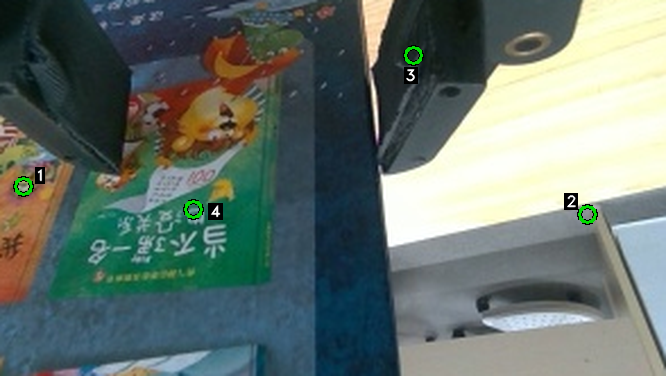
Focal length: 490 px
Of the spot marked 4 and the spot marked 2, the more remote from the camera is the spot marked 2.
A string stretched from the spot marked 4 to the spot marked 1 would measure 3.7 cm.
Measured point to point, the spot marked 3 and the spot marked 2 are 159.8 cm apart.
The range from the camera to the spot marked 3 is 7.5 cm.
